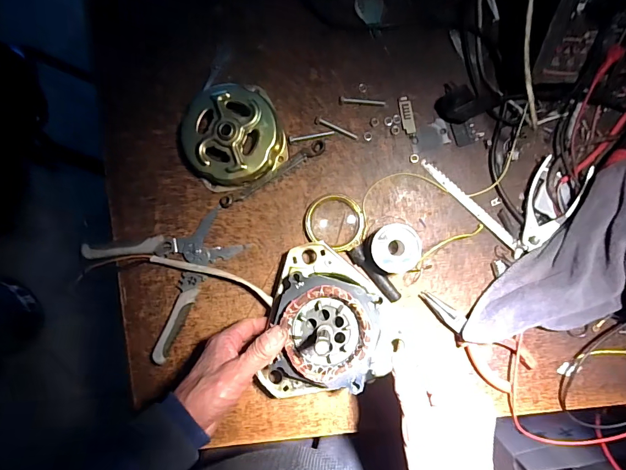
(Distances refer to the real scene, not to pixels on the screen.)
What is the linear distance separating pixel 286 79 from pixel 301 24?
0.068 m

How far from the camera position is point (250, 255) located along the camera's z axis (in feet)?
1.542

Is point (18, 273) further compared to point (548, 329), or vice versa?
point (18, 273)

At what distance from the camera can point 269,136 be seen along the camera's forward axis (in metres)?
0.439

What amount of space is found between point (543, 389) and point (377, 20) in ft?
1.571

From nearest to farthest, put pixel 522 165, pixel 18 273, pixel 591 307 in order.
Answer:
pixel 591 307 → pixel 522 165 → pixel 18 273

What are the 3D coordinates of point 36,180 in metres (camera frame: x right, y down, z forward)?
(-1.030, -0.204, 1.424)

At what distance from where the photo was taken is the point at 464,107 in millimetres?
424

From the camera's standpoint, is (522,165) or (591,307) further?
(522,165)

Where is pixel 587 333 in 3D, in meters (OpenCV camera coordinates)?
(0.316, 0.113, 0.442)

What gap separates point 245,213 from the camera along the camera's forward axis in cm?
47.2

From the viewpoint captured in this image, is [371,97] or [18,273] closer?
[371,97]

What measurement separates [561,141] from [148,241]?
19.68 inches

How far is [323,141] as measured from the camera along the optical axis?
46.3 centimetres

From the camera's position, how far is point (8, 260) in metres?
1.381

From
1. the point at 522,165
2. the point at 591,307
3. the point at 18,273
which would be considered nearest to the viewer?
the point at 591,307

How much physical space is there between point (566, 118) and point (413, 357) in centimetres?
32.8

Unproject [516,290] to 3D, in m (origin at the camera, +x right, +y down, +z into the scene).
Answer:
(0.229, 0.062, 0.430)

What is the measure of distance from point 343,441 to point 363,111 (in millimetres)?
412

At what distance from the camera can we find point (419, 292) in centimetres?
45.7

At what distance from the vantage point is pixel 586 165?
1.422 feet

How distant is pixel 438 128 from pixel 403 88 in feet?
0.208

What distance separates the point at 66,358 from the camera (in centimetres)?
148.4
